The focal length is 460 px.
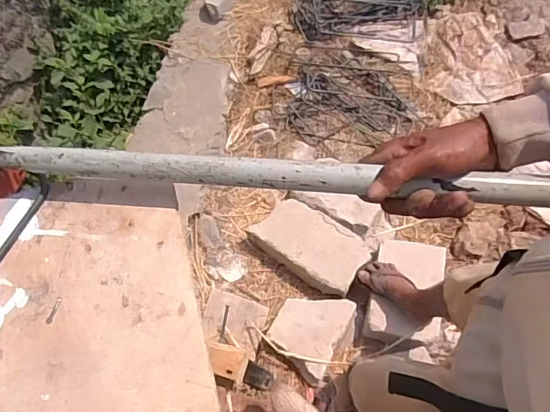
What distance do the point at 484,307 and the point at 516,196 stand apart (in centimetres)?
13.3

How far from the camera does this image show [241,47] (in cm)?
194.8

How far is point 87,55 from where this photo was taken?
211.4 cm

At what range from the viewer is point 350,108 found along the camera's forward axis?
1.804m

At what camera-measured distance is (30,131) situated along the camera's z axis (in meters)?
1.938

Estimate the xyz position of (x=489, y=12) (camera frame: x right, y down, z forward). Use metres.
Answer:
(0.941, -0.855, 2.096)

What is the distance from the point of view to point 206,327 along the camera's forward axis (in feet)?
4.800

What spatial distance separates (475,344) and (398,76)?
5.188ft

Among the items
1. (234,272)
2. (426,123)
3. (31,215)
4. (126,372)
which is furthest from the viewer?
(426,123)

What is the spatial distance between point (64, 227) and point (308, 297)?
3.617 ft

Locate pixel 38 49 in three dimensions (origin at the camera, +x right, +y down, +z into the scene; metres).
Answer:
(-1.080, -0.712, 2.014)

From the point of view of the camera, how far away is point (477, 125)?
42.6cm

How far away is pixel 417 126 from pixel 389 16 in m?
0.536

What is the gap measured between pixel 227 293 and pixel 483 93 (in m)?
1.298

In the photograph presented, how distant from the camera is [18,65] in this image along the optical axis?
1.905 meters

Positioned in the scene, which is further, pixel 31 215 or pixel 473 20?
pixel 473 20

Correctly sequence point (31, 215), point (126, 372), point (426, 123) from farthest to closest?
point (426, 123)
point (31, 215)
point (126, 372)

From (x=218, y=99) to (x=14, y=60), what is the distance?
90.3 cm

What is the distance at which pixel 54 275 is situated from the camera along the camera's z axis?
460 mm

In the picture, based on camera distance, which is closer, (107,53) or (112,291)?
(112,291)

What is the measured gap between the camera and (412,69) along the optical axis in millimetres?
1915

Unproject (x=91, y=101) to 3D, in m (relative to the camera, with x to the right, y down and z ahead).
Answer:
(-0.876, -0.497, 2.123)

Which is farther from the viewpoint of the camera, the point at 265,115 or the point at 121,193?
the point at 265,115
